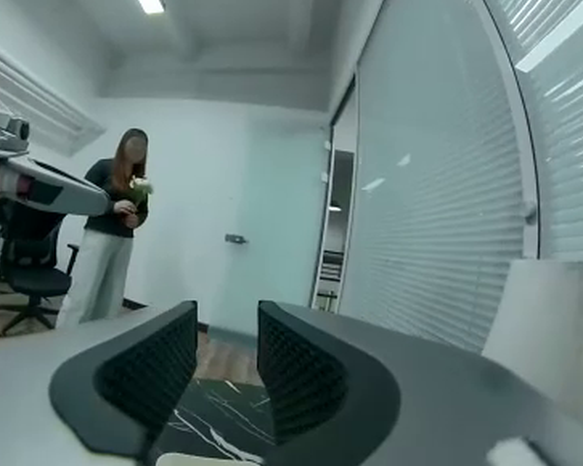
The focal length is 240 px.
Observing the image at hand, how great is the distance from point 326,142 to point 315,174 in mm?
373

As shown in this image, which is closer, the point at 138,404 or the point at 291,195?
the point at 138,404

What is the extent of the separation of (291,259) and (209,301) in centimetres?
88.6

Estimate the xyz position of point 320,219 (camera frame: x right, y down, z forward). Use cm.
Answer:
(27.8, -12.7, 236.5)

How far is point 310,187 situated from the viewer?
2373 millimetres

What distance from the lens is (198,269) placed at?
89.20 inches

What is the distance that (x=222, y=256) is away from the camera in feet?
7.498

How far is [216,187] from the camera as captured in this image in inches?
90.85

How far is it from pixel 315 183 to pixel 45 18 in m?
3.500

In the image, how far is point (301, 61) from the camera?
2.477 metres

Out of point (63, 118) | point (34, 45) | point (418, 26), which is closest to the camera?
point (418, 26)

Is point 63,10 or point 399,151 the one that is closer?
point 399,151

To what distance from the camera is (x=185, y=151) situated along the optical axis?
7.561 ft

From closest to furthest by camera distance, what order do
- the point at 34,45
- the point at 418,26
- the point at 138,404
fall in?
1. the point at 138,404
2. the point at 418,26
3. the point at 34,45

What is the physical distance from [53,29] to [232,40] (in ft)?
7.260

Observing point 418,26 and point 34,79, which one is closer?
point 418,26

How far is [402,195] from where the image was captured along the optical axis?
914mm

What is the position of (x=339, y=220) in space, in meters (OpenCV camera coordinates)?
(0.469, -0.111, 2.406)

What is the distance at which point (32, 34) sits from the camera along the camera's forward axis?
3.320 ft

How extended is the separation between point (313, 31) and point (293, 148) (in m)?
1.469

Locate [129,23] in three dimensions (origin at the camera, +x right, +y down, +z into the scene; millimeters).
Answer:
(-1862, -2527, 1797)

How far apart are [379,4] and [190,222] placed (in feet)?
7.603

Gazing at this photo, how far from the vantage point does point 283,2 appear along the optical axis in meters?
1.880
